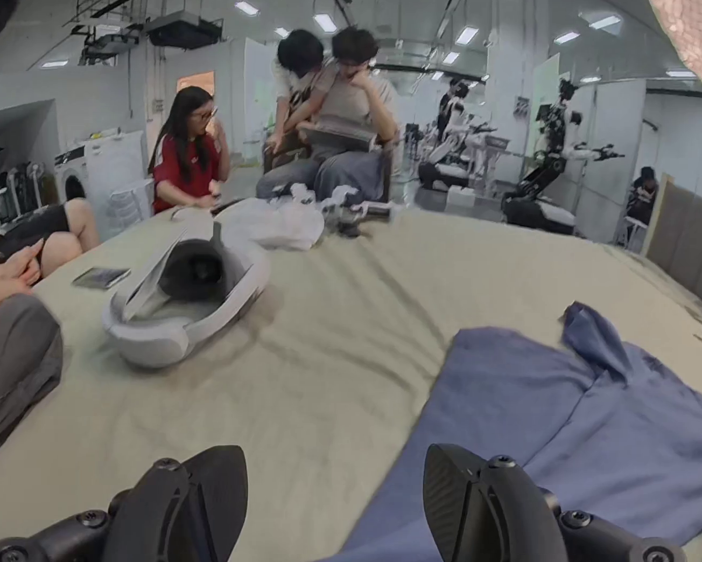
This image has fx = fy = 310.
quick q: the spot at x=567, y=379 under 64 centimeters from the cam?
yes
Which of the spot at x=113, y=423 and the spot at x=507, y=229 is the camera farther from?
The spot at x=507, y=229.
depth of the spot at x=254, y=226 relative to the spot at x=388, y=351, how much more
Around 30.5 centimeters, I think.
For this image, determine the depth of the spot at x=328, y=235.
73.5 centimeters from the camera.
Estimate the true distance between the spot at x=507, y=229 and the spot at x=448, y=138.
About 337.9 centimeters, straight-line.
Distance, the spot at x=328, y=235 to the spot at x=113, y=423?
Straight line: 59.7 centimeters.
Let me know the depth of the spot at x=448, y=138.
Maybe 372.2 centimeters.
